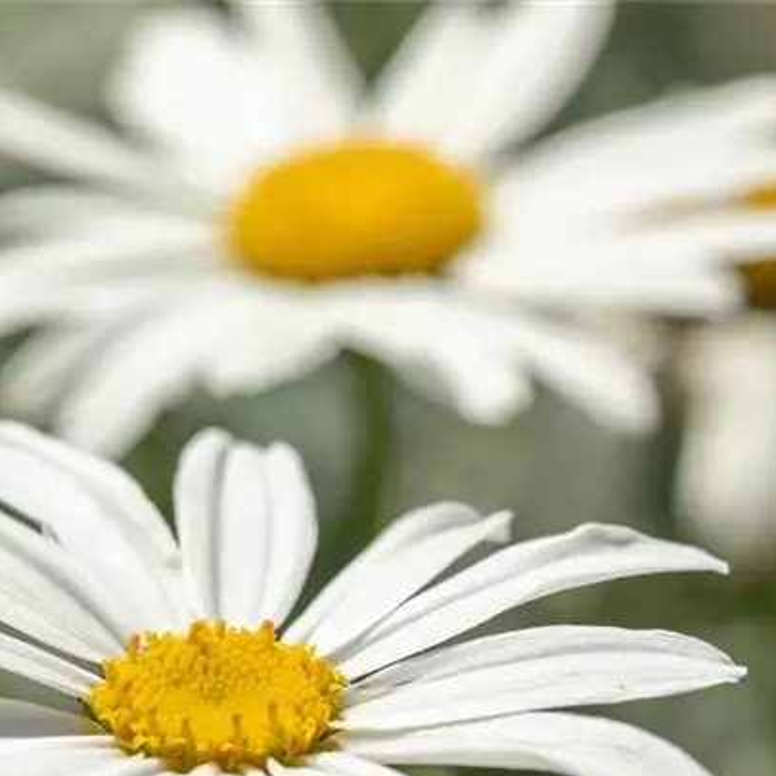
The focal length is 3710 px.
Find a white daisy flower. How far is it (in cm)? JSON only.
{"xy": [196, 706], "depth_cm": 23.8}
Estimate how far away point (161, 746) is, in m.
0.236
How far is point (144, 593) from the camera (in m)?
0.254
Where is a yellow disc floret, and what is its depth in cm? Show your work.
Location: (217, 696)
Edge pixels: (89, 696), (340, 698)
Span in the image = √((340 − 89)² + (698 − 696)²) = 251 px
Real span ≈ 1.6 cm
Distance from the camera = focal length × real span ÷ span in the image = 3710 × 1.6 ÷ 251 = 23.6 cm
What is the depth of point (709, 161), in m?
0.356
